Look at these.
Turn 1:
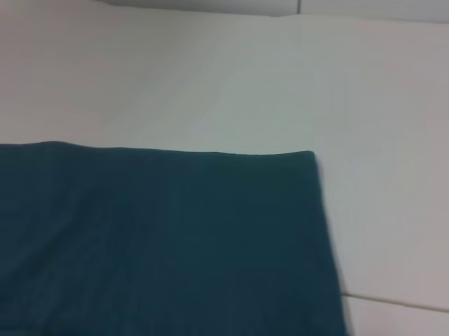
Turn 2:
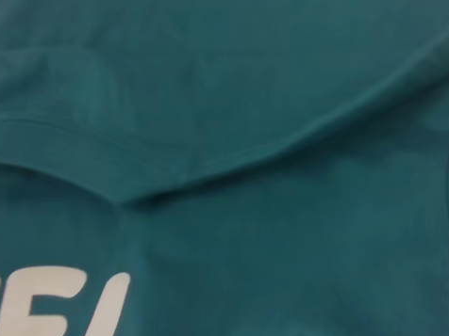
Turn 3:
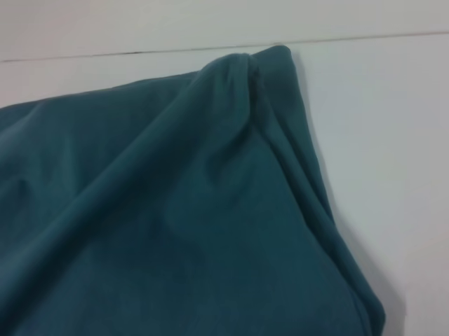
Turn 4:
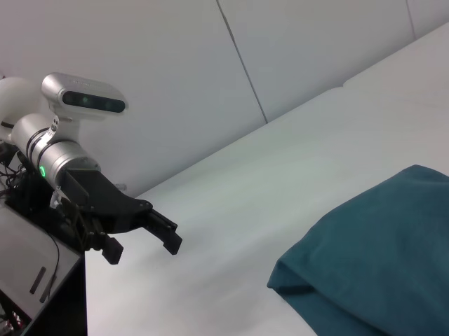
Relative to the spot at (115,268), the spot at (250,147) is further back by 15.8 cm.
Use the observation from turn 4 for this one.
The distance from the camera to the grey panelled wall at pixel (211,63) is 81.2 cm.
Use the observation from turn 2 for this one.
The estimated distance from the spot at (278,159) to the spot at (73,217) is 9.8 cm.
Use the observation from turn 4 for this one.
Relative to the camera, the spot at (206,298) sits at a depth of 50.5 cm.
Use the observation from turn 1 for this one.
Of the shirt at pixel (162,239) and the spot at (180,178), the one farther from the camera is the spot at (180,178).
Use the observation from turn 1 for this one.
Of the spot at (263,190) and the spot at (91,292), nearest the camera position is the spot at (91,292).
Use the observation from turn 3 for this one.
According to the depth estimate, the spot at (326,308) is 20.8 cm from the camera.
